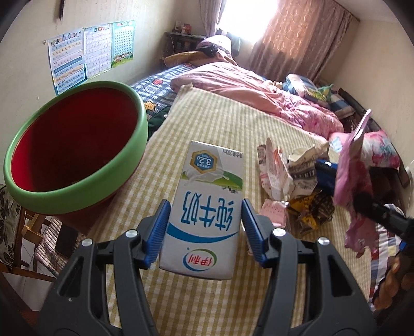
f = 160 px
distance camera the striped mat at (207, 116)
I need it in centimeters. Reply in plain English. The distance from the camera to the striped mat at (207, 116) comes out to 29.7 cm.
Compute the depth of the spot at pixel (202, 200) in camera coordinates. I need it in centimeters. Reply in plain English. The photo places the spot at pixel (202, 200) at a depth of 11.0 cm.
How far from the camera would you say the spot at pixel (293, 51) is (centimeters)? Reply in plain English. The distance from the camera to the spot at pixel (293, 51) is 175.4 cm.
